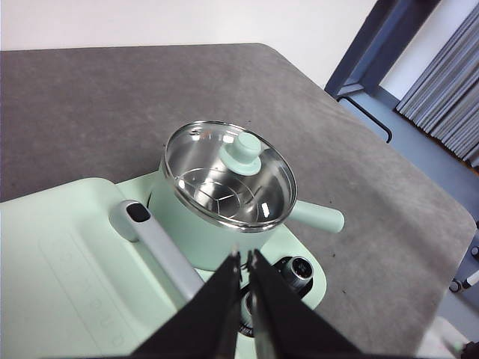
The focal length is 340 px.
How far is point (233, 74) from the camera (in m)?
0.859
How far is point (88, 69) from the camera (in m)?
0.635
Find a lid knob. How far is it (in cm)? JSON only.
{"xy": [238, 155], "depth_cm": 35.2}
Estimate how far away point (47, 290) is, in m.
0.277
